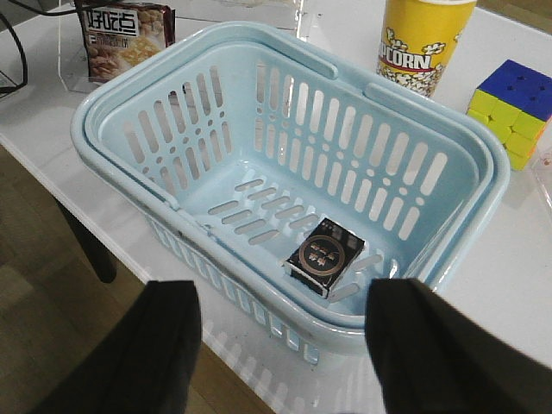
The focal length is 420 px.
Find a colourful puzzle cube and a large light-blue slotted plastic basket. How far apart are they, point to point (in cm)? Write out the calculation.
Colourful puzzle cube: at (511, 103), depth ≈ 51.0 cm
Large light-blue slotted plastic basket: at (244, 137), depth ≈ 53.3 cm
Difference in the image plane ≈ 32.1 cm
Depth difference = 53.3 − 51.0 = 2.3 cm
Distance = √(difference in the image plane² + depth difference²) = √(32.1² + 2.3²) = 32.2 cm
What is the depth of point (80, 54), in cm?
71.2
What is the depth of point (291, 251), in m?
0.480
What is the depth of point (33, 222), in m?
1.422
